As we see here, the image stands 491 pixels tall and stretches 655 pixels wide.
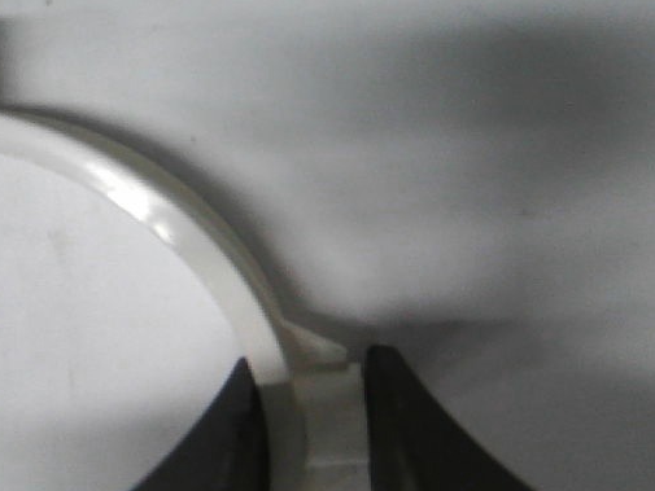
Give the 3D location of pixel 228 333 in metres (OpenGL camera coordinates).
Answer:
(-0.020, -0.018, -0.127)

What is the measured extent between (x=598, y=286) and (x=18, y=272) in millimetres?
115

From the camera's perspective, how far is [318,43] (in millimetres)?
121

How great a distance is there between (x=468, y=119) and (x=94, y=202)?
0.244 ft

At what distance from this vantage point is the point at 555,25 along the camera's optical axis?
4.82 inches

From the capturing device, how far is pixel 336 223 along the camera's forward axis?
0.411 ft

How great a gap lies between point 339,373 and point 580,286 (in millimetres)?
57

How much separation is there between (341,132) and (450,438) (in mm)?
63

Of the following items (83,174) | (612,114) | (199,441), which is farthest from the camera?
(612,114)

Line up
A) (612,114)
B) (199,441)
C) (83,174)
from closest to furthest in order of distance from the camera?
(199,441)
(83,174)
(612,114)

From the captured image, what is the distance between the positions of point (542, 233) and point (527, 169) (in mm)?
13

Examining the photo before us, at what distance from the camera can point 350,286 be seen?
0.13 metres

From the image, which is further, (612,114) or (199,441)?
(612,114)

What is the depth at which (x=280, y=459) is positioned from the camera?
80 mm

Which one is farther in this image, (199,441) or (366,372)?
(366,372)

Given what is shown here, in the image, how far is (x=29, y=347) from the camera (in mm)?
127

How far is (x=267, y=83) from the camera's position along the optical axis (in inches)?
4.77

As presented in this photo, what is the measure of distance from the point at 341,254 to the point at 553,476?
64mm

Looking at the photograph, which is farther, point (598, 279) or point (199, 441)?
point (598, 279)

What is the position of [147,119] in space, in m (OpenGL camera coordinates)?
(-0.034, 0.024, -0.121)

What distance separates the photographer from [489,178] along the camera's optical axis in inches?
4.96

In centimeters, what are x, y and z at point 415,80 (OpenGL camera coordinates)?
(1.7, 3.2, -12.3)

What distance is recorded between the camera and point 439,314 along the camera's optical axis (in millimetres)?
129
